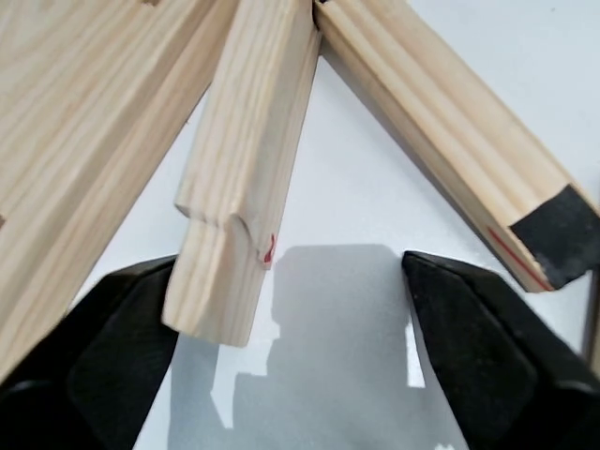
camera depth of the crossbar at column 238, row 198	7.4 centimetres.
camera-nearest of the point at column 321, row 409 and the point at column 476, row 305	The point at column 476, row 305.
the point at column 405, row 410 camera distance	9.0 centimetres.
